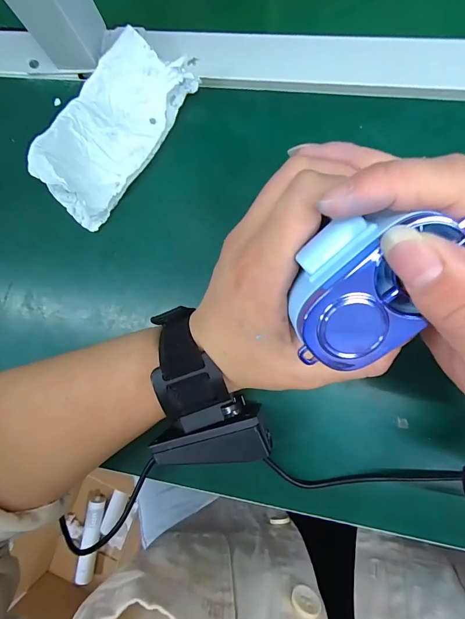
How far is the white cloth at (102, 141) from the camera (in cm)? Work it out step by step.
Endpoints: (189, 58), (71, 216)
Actual span ≈ 14.9 cm
Apparent span = √((189 - 71)² + (216 - 58)²) = 197 px
Focal length ≈ 330 px
Depth = focal length · actual span / apparent span = 330 · 14.9 / 197 = 25.0 cm
